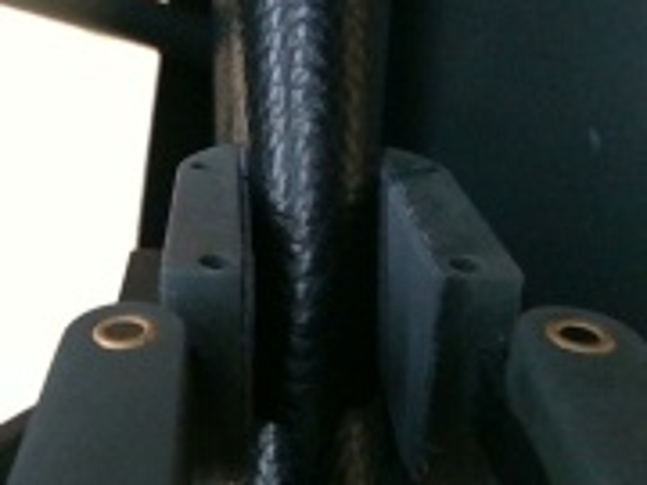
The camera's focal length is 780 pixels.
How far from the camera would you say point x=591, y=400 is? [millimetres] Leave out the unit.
66
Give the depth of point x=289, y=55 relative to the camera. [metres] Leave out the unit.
0.096
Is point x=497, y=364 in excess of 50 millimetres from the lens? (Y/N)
Y
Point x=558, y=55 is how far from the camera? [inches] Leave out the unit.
6.5
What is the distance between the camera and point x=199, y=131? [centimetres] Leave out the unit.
19.2
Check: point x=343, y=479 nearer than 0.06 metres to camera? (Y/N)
N
